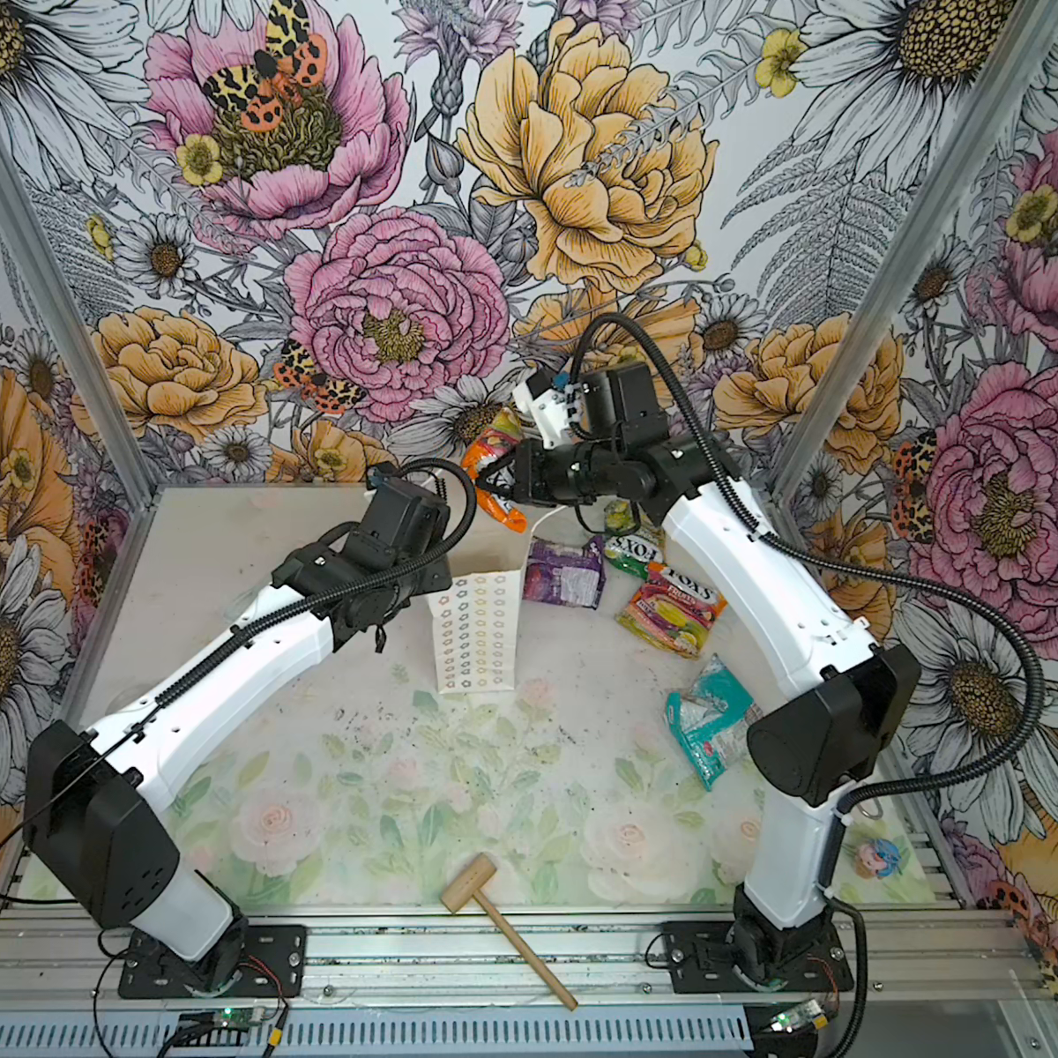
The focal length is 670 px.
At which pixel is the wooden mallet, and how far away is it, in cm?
(471, 881), 79.3 cm
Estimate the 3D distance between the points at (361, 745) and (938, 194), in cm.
103.9
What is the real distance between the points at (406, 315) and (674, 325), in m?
0.41
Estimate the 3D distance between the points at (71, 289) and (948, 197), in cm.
119.2
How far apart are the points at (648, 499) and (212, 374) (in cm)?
78.3
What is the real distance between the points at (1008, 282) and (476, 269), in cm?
64.7
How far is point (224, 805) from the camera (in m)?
0.87
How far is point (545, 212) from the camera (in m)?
0.90
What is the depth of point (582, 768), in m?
0.91
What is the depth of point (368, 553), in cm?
59.6
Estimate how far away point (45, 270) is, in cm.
92.3
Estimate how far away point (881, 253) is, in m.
0.95
